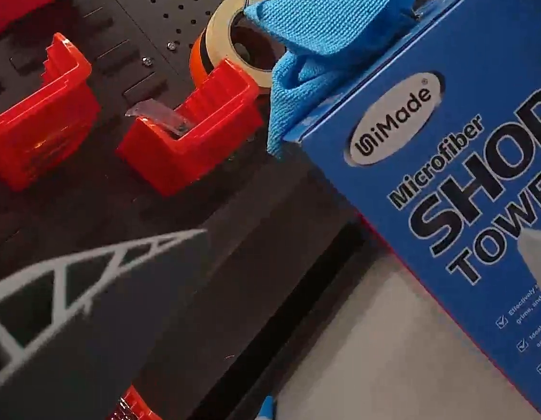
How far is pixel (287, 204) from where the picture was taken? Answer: 58.7 cm
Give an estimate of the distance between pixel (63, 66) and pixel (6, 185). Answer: 16.5 cm
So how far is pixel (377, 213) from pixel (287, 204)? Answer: 37.9 cm
